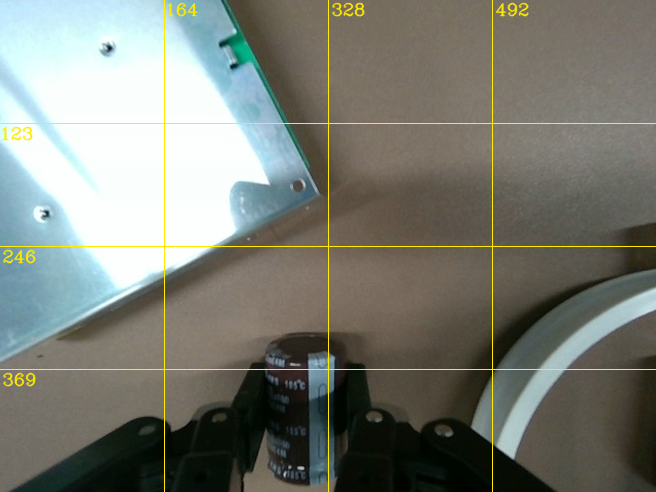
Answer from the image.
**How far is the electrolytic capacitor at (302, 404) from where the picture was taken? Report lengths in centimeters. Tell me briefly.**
13.8 cm.

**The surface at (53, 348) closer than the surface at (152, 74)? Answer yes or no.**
No.

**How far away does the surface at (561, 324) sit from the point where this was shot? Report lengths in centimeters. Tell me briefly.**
14.5 cm or so.

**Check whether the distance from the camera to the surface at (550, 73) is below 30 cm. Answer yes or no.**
Yes.

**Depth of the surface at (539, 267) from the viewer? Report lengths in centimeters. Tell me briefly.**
Approximately 15.7 cm.

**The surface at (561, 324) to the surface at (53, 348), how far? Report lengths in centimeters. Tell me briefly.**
roughly 20.4 cm

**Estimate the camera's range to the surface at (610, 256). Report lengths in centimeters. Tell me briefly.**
Depth: 15.6 cm.

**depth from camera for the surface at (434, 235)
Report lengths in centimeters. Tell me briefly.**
15.7 cm.

